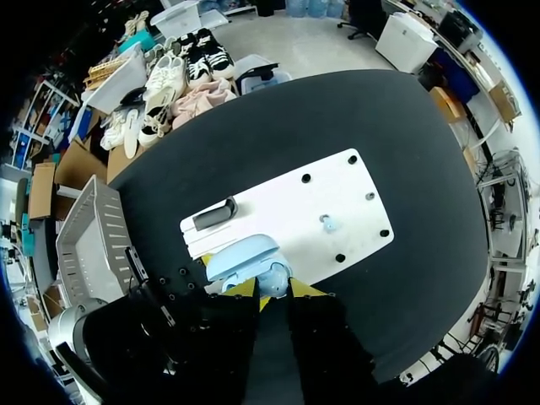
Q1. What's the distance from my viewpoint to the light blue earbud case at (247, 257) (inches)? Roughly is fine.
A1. 4 in

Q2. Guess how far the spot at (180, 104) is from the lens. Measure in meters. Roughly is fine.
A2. 0.49 m

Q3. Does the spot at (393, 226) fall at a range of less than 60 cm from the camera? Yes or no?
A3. Yes

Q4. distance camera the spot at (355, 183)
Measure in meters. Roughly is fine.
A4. 0.24 m

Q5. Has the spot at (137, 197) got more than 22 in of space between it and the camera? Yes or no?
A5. No

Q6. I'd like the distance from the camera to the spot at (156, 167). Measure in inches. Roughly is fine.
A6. 11 in

